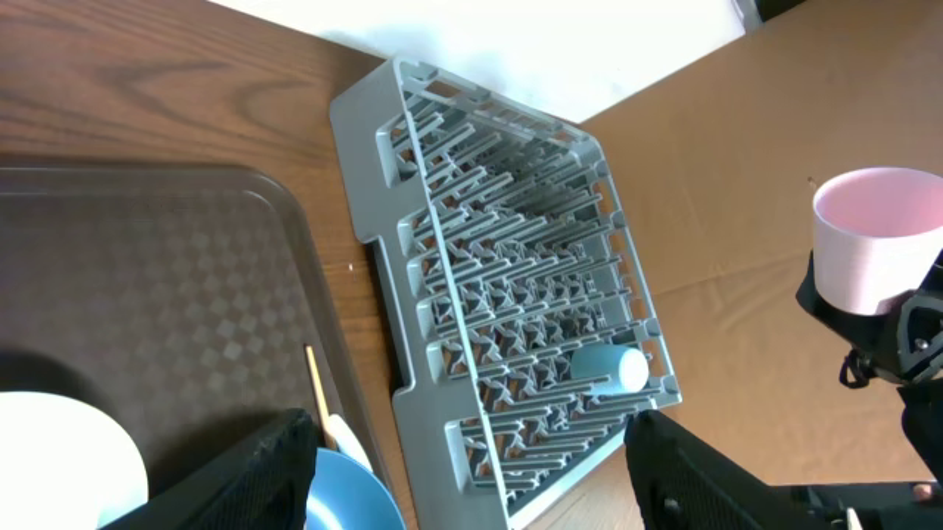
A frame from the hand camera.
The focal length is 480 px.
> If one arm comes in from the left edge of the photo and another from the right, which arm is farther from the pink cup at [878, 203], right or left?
Left
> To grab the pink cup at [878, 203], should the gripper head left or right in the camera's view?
Right
